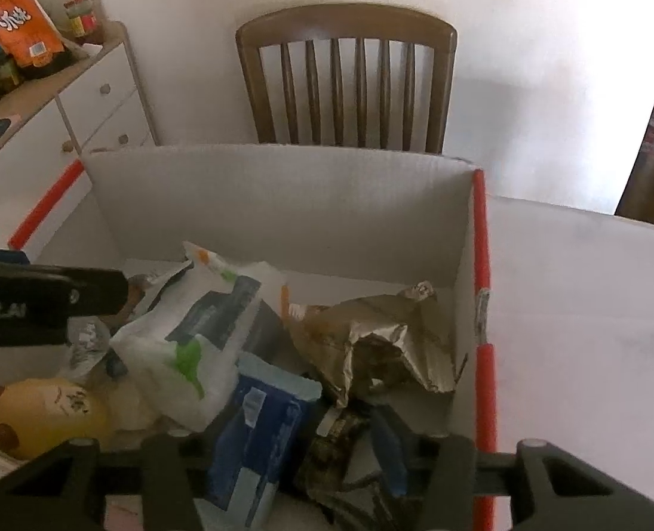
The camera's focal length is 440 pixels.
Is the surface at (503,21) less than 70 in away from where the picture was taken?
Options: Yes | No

Yes

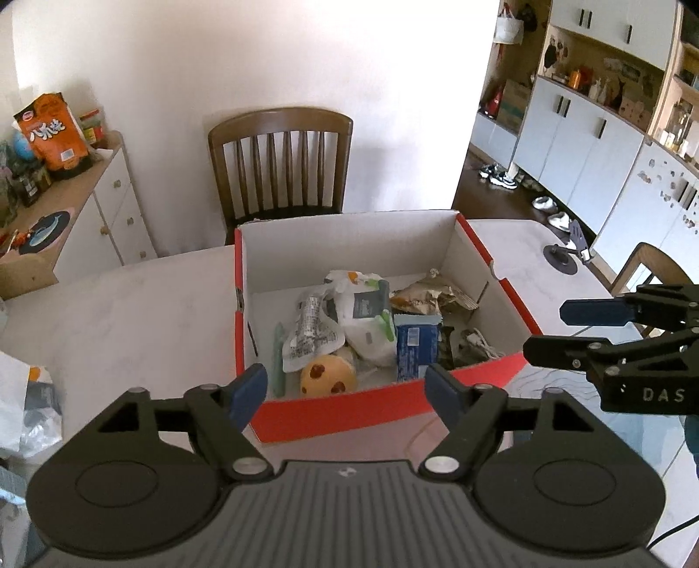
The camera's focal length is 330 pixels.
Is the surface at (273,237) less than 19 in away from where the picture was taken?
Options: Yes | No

Yes

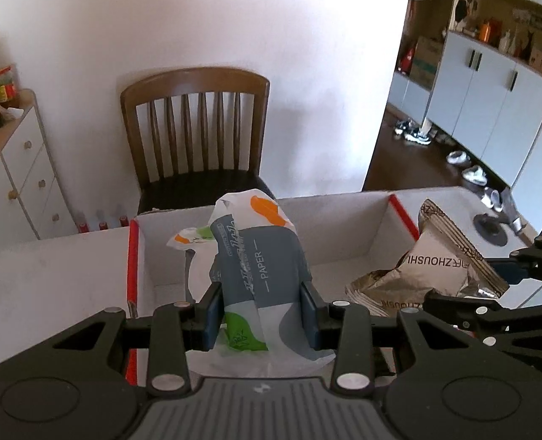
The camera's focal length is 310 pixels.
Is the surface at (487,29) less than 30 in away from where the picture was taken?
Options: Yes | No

No

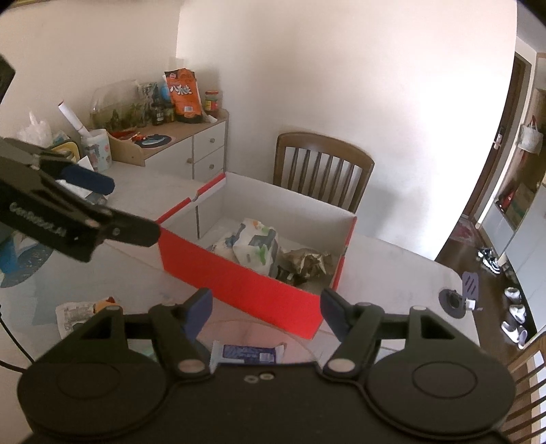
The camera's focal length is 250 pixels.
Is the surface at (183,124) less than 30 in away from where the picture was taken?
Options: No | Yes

No

